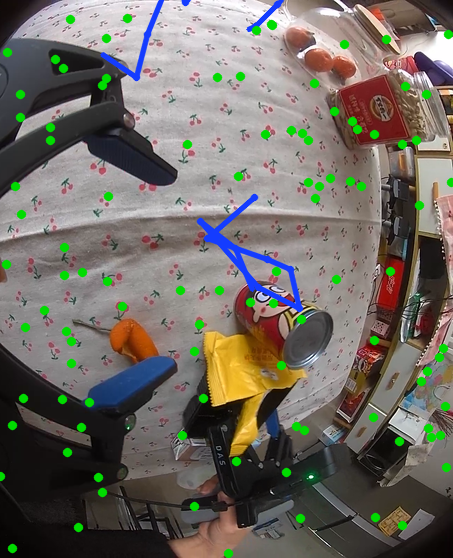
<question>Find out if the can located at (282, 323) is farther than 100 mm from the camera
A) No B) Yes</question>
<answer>B) Yes</answer>
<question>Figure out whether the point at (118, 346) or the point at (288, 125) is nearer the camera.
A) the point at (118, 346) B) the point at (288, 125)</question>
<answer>A) the point at (118, 346)</answer>
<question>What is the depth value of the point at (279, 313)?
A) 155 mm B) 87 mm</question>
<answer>A) 155 mm</answer>
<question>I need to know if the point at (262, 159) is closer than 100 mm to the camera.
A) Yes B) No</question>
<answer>B) No</answer>
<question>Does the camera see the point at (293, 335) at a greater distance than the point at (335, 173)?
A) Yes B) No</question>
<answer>B) No</answer>
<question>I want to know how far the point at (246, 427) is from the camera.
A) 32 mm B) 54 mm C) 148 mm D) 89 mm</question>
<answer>C) 148 mm</answer>
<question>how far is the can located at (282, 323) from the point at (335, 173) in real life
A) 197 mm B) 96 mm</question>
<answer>A) 197 mm</answer>
